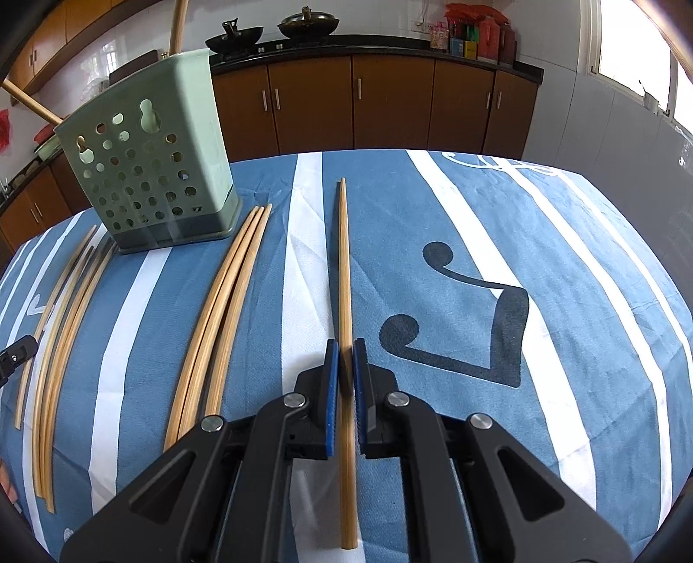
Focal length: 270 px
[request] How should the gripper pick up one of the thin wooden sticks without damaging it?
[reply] Close the jaws gently around the middle of the stick and lift it slowly so it doesn't snap or slip.
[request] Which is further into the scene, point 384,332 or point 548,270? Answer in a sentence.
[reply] Point 548,270 sits farther back.
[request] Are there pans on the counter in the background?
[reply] Yes, there are dark pans on the counter at the back.
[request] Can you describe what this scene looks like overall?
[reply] A black two-jawed gripper reaches over a table covered with a blue and white striped cloth, where thin wooden sticks lie near a pale green perforated container. Behind the table is a kitchen with brown cabinets and a dark countertop, and a bright window is on the right.
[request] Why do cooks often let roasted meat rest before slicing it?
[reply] Resting helps the meat keep more of its juices when it is cut.
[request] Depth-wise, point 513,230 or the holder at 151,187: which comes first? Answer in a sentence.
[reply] The holder at 151,187 sits closer.
